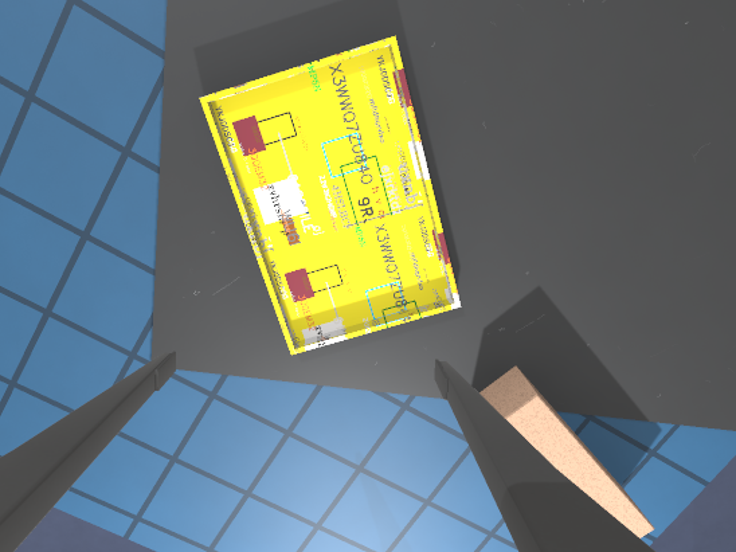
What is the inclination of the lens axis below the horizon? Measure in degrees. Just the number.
71

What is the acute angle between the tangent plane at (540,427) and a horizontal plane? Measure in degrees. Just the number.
0

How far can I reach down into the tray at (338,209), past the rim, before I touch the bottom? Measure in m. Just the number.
0.010

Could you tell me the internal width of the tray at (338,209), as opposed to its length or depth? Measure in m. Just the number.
0.101

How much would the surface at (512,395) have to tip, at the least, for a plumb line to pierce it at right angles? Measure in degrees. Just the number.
90

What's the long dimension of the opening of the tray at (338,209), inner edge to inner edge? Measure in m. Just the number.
0.151

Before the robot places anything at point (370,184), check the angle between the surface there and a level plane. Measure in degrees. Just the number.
0

